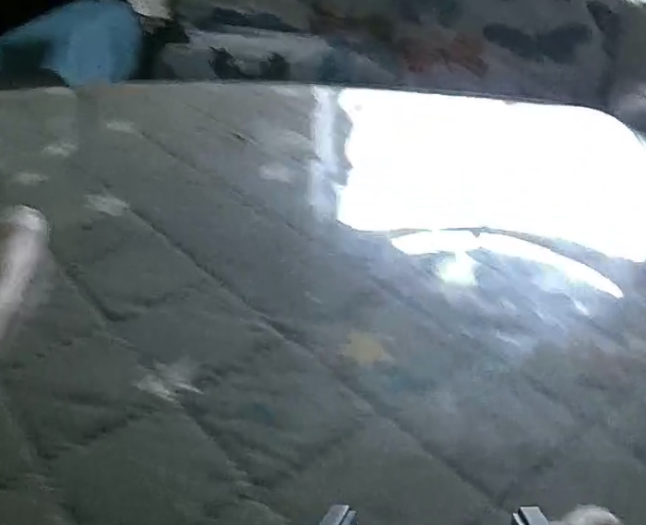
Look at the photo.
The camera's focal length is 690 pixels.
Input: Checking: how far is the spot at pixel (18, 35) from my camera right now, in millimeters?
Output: Its depth is about 1307 mm.
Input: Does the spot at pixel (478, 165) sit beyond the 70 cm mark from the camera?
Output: No
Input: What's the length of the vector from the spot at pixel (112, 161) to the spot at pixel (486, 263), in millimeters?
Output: I get 239 mm.
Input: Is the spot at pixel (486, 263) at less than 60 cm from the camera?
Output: Yes
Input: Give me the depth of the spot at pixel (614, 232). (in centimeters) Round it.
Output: 35 cm or so.
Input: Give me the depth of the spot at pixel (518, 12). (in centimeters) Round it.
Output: It's about 161 cm away.
